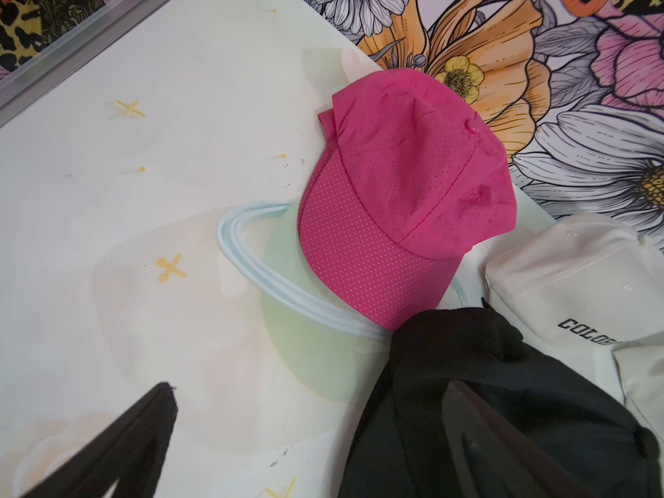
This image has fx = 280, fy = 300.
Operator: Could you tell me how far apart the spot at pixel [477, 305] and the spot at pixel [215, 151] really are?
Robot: 32 cm
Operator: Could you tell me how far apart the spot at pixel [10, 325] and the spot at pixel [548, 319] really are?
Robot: 47 cm
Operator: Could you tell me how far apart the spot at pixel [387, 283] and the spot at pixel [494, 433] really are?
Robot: 18 cm
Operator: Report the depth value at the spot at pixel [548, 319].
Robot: 32 cm
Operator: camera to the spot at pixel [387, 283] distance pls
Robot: 26 cm
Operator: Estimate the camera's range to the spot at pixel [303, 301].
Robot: 25 cm
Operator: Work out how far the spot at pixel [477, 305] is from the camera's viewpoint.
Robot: 34 cm
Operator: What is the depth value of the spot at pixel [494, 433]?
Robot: 8 cm
